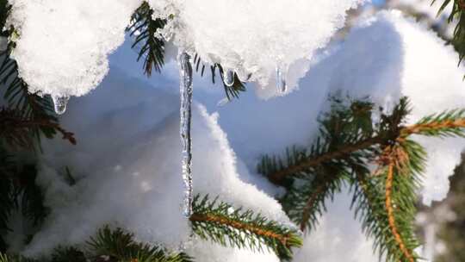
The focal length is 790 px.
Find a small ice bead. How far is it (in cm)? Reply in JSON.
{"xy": [282, 78], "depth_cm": 45.8}
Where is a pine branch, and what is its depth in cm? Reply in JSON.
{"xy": [330, 142], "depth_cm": 63.9}
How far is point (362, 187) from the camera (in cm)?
62.3
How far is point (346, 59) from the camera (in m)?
0.697
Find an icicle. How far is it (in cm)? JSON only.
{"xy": [186, 127], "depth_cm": 52.0}
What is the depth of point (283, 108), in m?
0.689
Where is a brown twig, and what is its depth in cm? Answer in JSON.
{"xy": [324, 159], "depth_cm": 63.6}
